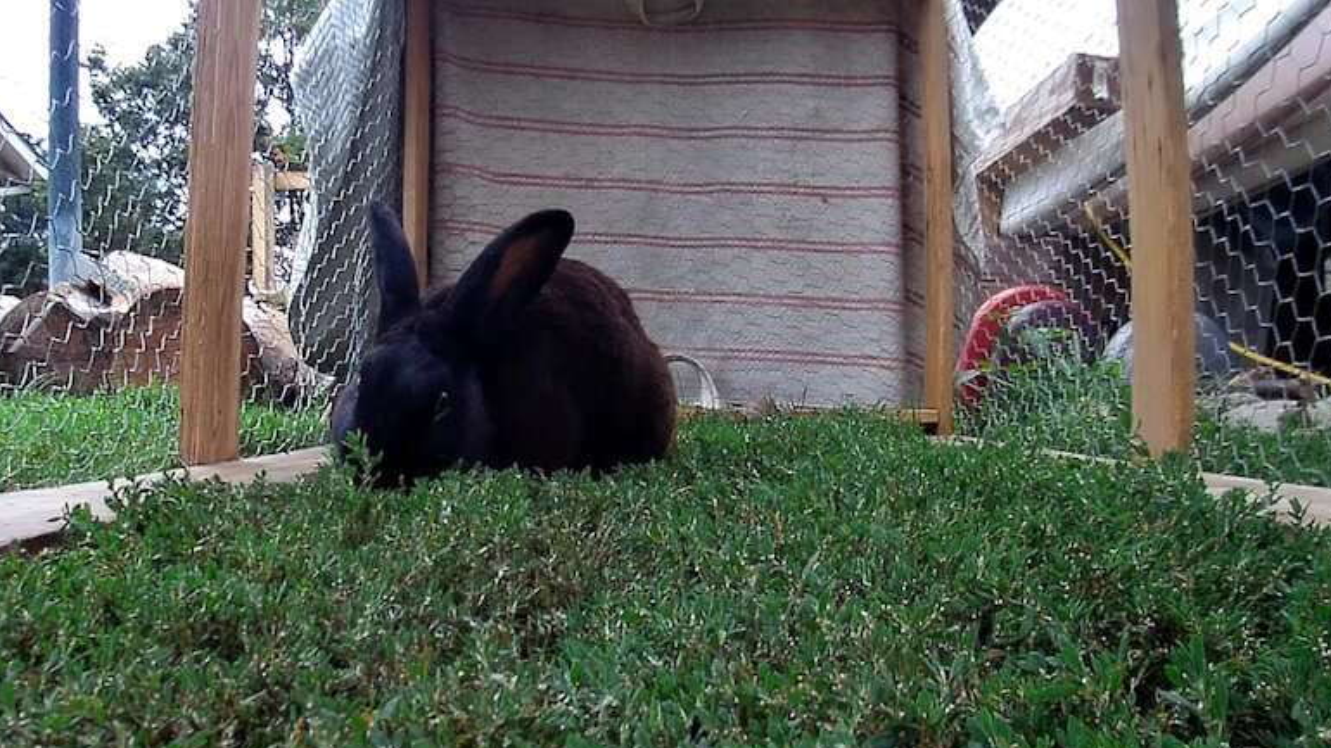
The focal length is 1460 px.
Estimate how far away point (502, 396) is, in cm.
150.3
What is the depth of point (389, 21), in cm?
226.5
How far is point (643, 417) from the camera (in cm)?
165.3
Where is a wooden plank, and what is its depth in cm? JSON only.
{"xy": [1051, 113], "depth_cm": 271.1}
